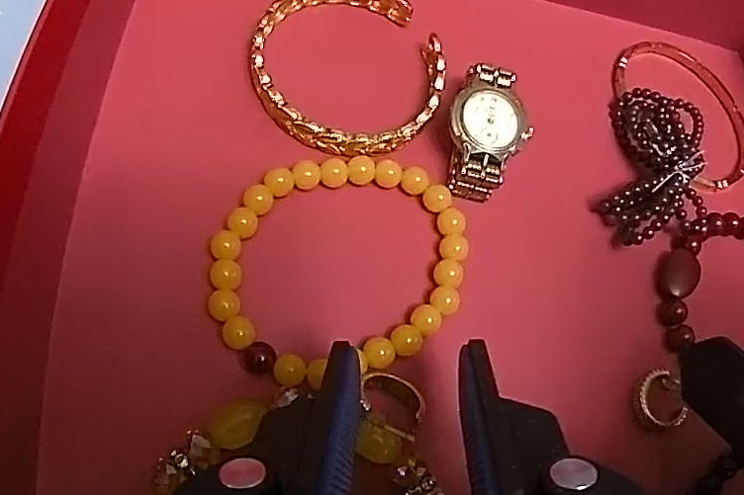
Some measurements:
If a grasp were aimed at the exact centre of this view, on which side of the gripper would the dark beaded knot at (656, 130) be, right or left?
Right
If you faced the camera, which of your ears, right or left, would be farther from the red tray at (79, 358)?
Left
